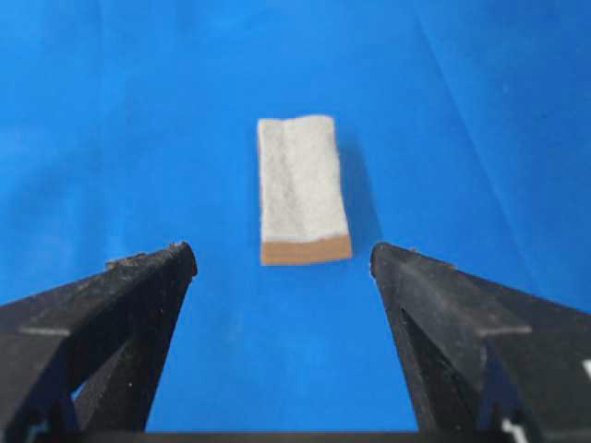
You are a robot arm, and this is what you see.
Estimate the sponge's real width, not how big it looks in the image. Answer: 0.052 metres
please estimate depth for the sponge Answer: 0.372 metres
